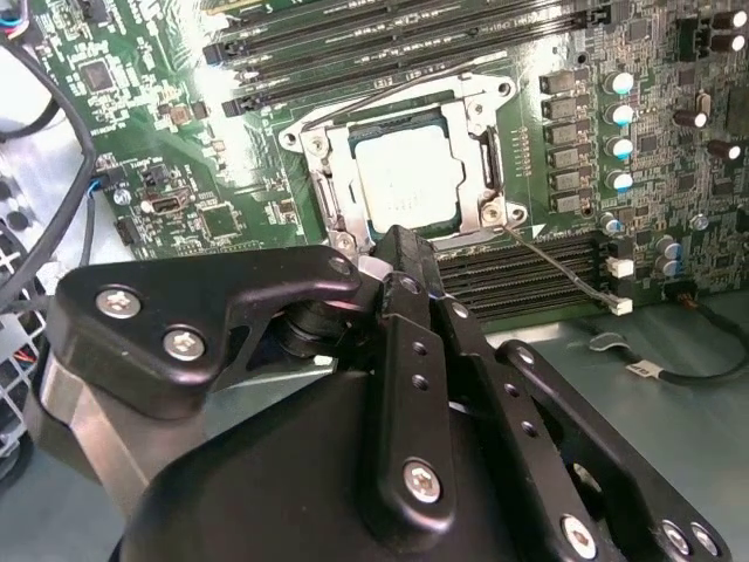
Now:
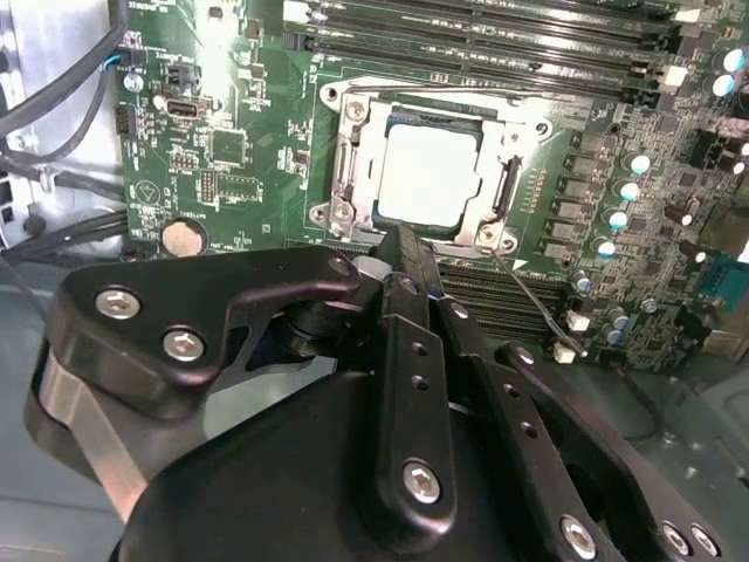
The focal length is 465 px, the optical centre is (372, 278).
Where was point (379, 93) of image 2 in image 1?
[333, 119]
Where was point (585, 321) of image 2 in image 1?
[629, 264]
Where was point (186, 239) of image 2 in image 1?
hidden
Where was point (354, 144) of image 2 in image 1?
[328, 176]
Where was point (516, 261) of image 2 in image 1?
[534, 228]
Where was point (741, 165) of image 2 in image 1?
[740, 39]
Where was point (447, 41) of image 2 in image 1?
[376, 46]
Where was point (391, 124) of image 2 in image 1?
[354, 144]
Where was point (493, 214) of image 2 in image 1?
[489, 191]
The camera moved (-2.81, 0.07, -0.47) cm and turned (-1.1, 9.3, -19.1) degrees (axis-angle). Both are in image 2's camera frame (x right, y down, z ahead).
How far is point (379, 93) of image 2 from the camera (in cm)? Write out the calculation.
In image 1: (333, 119)
Lens distortion: small
Corrected for the turn = (333, 119) rotated by (1.1, -9.3, 19.1) degrees = (314, 89)
Parallax in x = 314 - 379 = -65 px
Pixels from centre = 314 - 372 = -58 px
Depth = (focal length × move right - pixels from centre × move ahead) / parallax = (465 × (-2.81) - (-58) × (-0.47)) / (-65) = (-1306.65 - 27.26) / (-65) = -1333.91 / (-65) = 20.5 cm
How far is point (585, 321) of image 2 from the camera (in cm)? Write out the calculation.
In image 1: (629, 264)
Lens distortion: small
Corrected for the turn = (629, 264) rotated by (1.1, -9.3, 19.1) degrees = (532, 323)
Parallax in x = 532 - 585 = -53 px
Pixels from centre = 532 - 372 = 160 px
Depth = (focal length × move right - pixels from centre × move ahead) / parallax = (465 × (-2.81) - 160 × (-0.47)) / (-53) = (-1306.65 - (-75.2)) / (-53) = -1231.45 / (-53) = 23.2 cm
